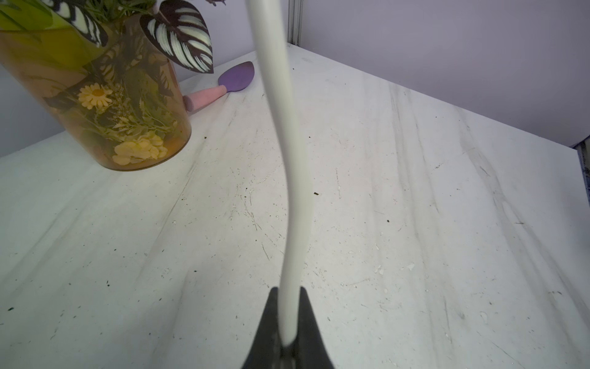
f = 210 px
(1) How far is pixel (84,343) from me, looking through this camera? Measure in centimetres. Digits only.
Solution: 18.0
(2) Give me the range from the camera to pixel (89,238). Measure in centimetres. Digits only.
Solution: 23.7
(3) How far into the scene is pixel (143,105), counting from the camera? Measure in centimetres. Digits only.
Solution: 25.5
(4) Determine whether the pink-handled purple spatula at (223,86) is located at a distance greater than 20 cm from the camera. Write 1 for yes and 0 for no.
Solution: 1
